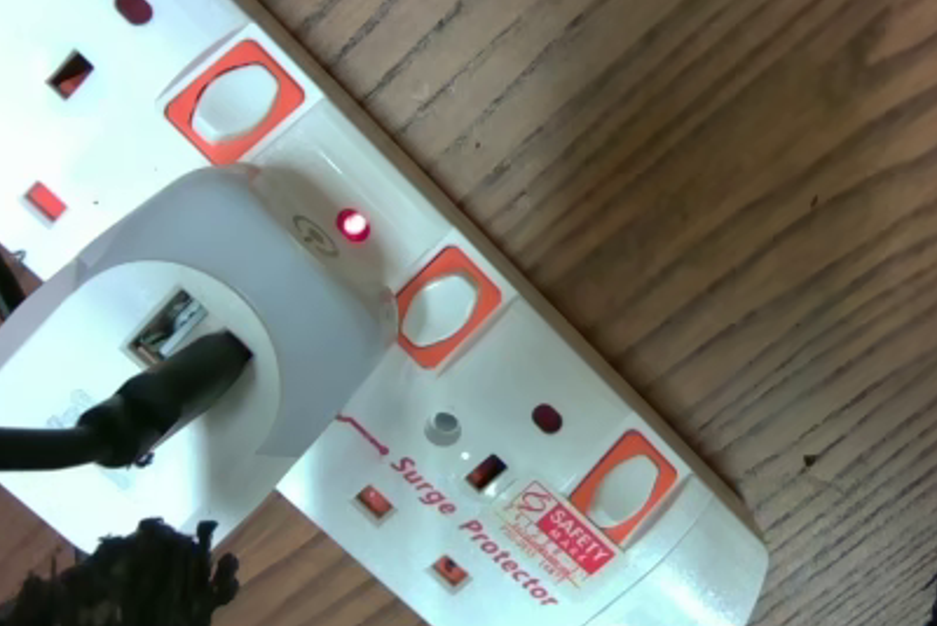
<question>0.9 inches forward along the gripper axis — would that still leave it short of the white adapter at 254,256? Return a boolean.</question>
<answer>True</answer>
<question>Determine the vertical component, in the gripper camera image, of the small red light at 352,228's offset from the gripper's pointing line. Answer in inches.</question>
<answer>Up by 0.8 inches.</answer>
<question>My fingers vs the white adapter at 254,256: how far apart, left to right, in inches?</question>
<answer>Left by 2.0 inches.</answer>
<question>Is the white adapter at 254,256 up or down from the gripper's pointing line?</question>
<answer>Up.</answer>
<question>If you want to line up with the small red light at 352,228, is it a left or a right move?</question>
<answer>Left.</answer>
